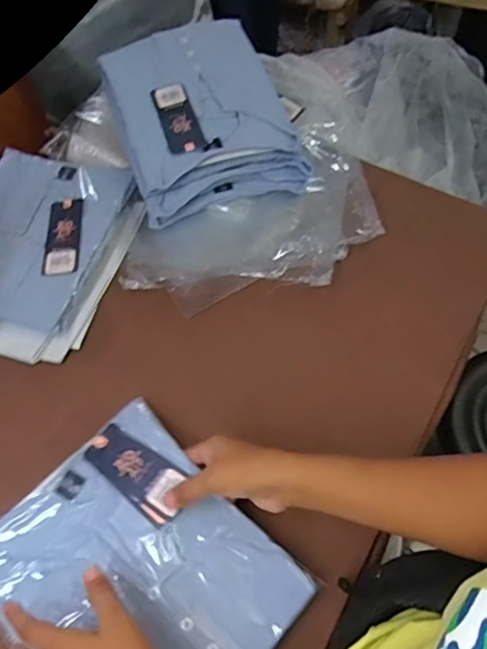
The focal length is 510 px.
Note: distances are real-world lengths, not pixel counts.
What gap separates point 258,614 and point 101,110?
69.8cm

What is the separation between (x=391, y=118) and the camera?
784mm

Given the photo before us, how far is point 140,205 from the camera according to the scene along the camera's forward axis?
692 mm

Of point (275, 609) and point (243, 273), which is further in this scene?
point (243, 273)

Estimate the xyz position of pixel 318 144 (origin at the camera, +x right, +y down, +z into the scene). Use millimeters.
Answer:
(105, -253, 713)

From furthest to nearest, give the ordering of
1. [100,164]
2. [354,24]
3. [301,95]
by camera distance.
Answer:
[354,24] → [301,95] → [100,164]

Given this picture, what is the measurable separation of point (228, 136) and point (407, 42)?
1.285ft

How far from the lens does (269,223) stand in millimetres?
671

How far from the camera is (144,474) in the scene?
0.485 meters

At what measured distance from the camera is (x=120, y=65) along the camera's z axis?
707 millimetres

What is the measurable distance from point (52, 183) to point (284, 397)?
0.433 meters

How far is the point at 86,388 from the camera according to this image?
1.905 feet

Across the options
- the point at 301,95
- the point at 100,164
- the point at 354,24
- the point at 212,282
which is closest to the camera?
the point at 212,282

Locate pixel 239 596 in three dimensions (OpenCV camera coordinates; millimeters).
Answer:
(-4, 234, 435)

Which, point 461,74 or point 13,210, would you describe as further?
point 461,74

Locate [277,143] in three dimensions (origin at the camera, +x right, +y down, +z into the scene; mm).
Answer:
(44, -233, 652)

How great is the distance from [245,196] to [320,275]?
162mm

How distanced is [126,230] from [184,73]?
9.27 inches

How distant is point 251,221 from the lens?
0.674 m

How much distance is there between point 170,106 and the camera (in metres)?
0.673

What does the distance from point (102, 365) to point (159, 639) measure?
290 millimetres

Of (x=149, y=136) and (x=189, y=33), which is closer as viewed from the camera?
(x=149, y=136)

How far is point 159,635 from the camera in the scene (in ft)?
1.375
